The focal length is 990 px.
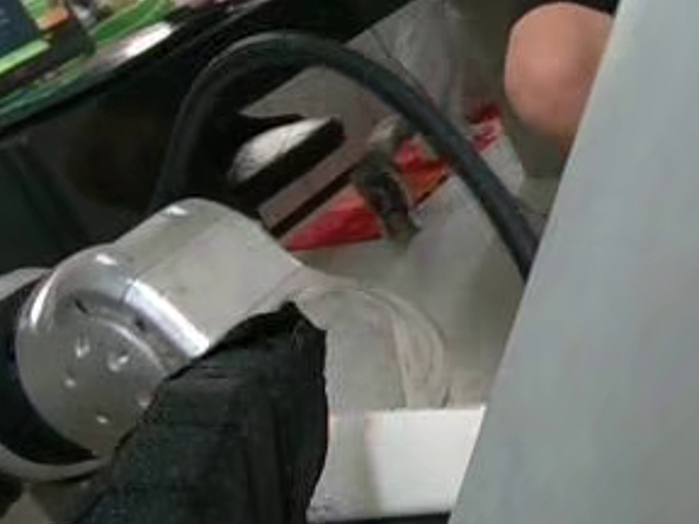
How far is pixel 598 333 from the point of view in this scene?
5.9 cm

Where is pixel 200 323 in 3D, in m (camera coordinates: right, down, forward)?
(-0.036, 0.015, 0.248)

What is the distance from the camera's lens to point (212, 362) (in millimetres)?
94

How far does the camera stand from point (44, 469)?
0.306 meters

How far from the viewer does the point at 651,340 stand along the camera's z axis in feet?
0.183

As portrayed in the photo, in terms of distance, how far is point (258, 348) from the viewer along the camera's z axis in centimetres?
9.7

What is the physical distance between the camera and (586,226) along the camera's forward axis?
0.199ft

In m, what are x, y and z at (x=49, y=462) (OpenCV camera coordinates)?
(-0.087, 0.059, 0.304)

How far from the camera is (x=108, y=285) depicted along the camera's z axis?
25.7cm

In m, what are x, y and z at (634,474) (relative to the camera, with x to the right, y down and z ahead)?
(0.017, 0.013, 0.057)

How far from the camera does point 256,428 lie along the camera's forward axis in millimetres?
82

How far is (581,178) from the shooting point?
62 mm
